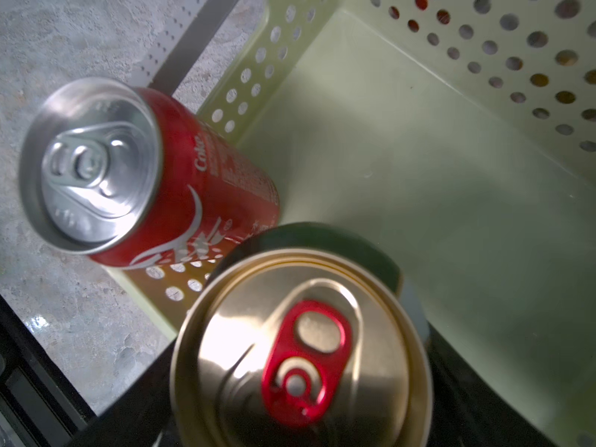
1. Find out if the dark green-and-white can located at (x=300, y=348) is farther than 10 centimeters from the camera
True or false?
False
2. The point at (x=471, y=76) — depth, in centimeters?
15.2 centimeters
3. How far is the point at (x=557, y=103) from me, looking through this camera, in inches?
5.0 inches
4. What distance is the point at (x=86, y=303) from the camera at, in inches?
8.2 inches
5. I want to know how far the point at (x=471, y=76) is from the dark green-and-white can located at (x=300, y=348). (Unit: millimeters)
180 millimeters
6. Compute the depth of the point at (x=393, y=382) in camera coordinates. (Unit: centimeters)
6.2 centimeters
